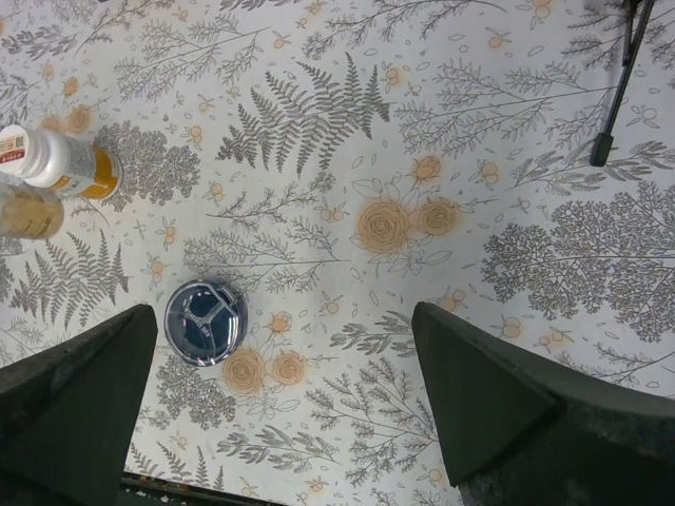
Q: What's the horizontal offset of the white bottle seen at column 65, row 166 from the tool tip in this view?
A: The lateral shift required before the jaws line up with the white bottle seen at column 65, row 166 is 18.5 centimetres to the left.
Q: Under 22 centimetres from my fingertips to the small amber bottle seen at column 6, row 210? (Y/N)
A: N.
Q: the depth at the white bottle seen at column 65, row 166?
A: From where the picture was taken, the white bottle seen at column 65, row 166 is about 38.3 centimetres away.
